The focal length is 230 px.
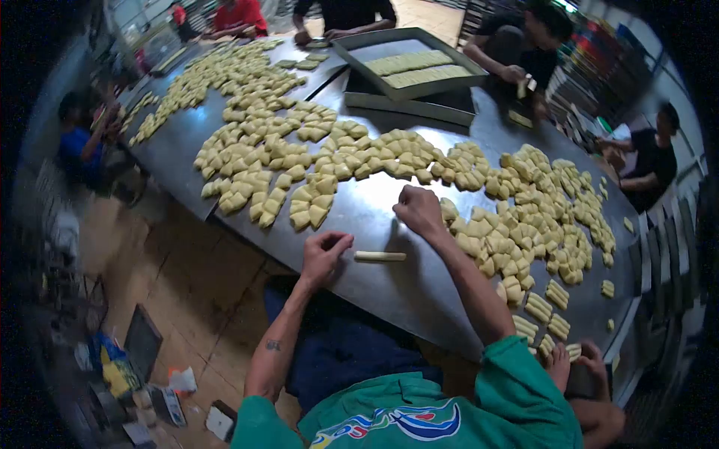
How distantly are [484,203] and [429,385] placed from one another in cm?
45.3

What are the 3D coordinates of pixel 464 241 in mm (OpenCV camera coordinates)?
(229, 18, 491)

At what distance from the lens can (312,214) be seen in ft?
1.630

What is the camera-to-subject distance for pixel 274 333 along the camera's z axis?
0.347 meters

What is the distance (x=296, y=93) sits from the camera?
651mm

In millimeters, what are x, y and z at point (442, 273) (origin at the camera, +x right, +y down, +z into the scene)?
(166, 84, 459)

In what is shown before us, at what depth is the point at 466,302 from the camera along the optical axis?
0.347 metres

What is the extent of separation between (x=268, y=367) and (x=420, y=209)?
1.226ft

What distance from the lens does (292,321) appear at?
369mm

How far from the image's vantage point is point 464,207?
1.712 feet

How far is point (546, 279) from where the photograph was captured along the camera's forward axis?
459 mm

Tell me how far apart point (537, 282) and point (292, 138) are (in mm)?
763

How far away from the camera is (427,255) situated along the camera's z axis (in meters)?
0.474

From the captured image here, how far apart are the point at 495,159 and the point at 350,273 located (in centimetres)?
56.5

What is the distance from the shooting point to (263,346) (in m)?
0.337

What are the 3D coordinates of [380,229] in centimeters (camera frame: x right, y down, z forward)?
(3.7, -0.8, 50.0)

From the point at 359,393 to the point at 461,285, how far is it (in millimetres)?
301
